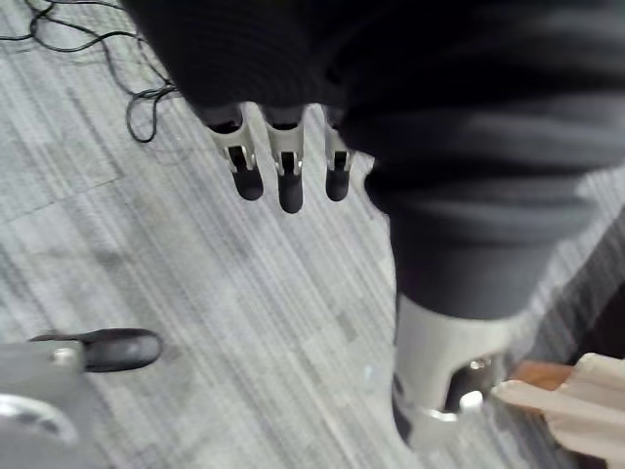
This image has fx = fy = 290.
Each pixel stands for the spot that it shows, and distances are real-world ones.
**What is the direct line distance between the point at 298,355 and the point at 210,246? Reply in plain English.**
The point at 298,355 and the point at 210,246 sit about 11.4 inches from each other.

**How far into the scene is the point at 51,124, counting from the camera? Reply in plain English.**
The scene depth at the point at 51,124 is 21.2 inches.

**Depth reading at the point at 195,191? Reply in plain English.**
Relative to the camera, the point at 195,191 sits at a depth of 23.5 inches.

